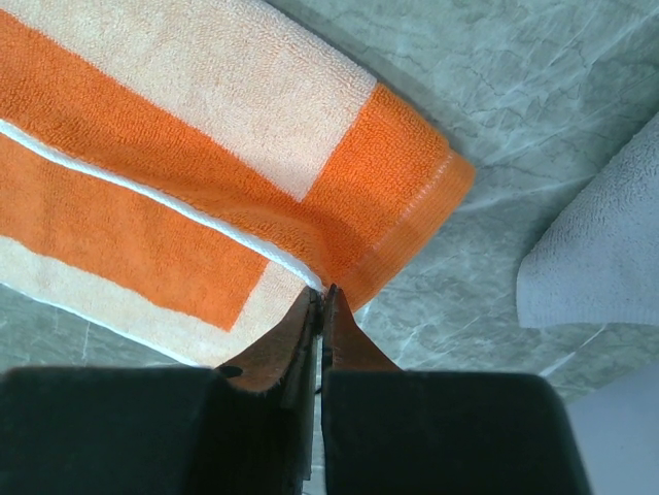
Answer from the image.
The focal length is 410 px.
<question>Depth estimate for the spot at pixel <226, 126>, please.</question>
<answer>around 17.0 centimetres</answer>
<question>The spot at pixel <60, 297> and the spot at pixel <590, 132>: which one is nearer to the camera?</question>
<answer>the spot at pixel <590, 132></answer>
<question>Let me know the depth of the spot at pixel <410, 333>.</question>
<answer>around 25.3 centimetres</answer>
<question>What's the depth to the spot at pixel <153, 118>?</question>
<answer>around 17.2 centimetres</answer>
<question>At what distance from the camera does the spot at pixel <391, 328> appear?</question>
<answer>around 25.2 centimetres</answer>
<question>Please estimate how far the spot at pixel <153, 118> lies from the spot at pixel <64, 244>.</question>
<answer>around 11.8 centimetres</answer>
<question>The spot at pixel <590, 132> from the spot at pixel <60, 297>, distance?</question>
<answer>around 31.9 centimetres</answer>
<question>What is the true 3D distance from the spot at pixel <391, 328> to the spot at pixel <226, 126>?</question>
<answer>around 15.3 centimetres</answer>
